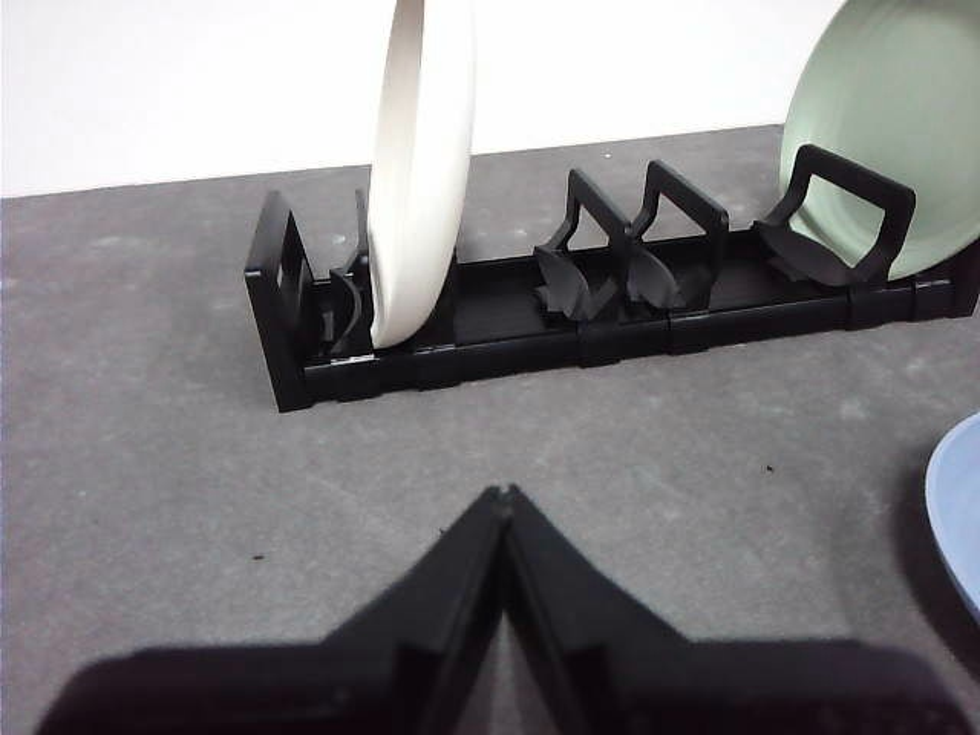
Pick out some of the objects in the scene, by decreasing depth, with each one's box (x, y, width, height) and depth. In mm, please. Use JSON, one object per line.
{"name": "light green plate", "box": [781, 0, 199, 279], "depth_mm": 432}
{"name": "black dish rack", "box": [245, 145, 735, 267], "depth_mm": 392}
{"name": "white plate", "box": [368, 0, 107, 348], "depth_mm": 272}

